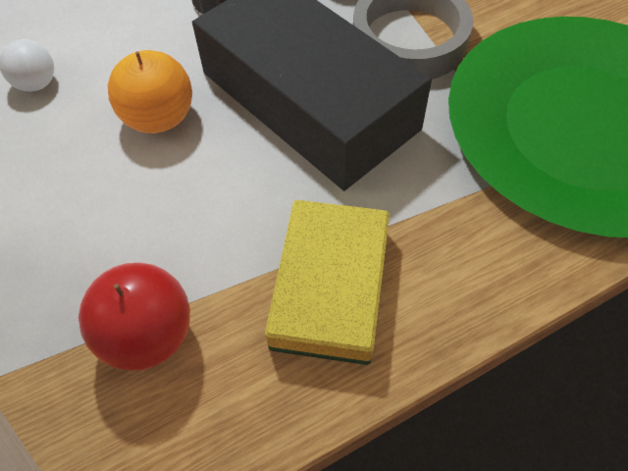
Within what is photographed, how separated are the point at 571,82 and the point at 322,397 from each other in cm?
31.9

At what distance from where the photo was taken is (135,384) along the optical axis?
376 mm

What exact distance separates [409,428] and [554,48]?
25.01 inches

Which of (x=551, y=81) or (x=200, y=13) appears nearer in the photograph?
(x=551, y=81)

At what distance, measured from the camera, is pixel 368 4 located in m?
0.514

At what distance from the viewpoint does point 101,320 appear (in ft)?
1.109

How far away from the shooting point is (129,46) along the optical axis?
0.529m

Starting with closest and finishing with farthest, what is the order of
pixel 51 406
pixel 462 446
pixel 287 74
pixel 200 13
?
pixel 51 406, pixel 287 74, pixel 200 13, pixel 462 446

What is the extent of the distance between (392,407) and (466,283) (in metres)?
0.098

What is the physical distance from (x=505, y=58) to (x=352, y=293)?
25.0cm

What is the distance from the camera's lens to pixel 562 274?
40.8cm

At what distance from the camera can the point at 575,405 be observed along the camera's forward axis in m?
0.964

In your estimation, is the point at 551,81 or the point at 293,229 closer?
the point at 293,229

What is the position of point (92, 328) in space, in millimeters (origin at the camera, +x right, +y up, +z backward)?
(-121, -51, -340)

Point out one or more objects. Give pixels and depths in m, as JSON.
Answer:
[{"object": "box", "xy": [314, 81], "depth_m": 0.428}, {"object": "ball", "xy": [26, 65], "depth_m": 0.473}]

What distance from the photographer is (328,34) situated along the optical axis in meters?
0.452

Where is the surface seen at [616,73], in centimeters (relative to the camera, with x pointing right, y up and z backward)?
(24.1, 12.9, -49.4)

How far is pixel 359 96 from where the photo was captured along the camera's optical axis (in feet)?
1.378
